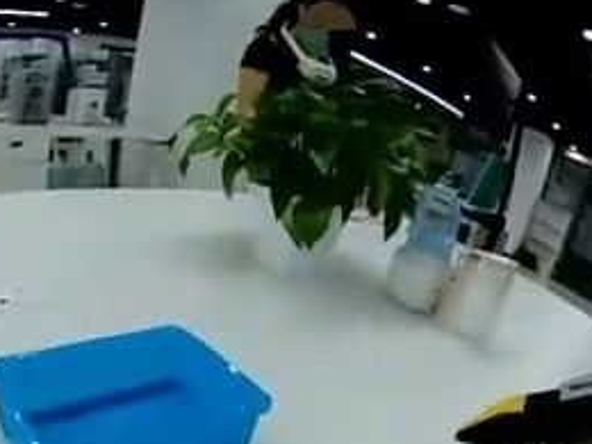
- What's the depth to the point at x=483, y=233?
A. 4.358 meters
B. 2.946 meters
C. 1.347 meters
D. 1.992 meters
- D
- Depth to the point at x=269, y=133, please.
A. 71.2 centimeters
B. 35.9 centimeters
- A
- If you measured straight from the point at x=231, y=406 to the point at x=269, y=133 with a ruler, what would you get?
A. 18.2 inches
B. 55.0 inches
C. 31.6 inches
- A
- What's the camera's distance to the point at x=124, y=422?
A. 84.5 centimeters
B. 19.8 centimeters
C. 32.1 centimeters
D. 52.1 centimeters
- C
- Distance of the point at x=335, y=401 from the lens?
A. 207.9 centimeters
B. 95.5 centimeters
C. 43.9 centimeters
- C
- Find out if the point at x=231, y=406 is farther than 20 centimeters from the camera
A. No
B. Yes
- B
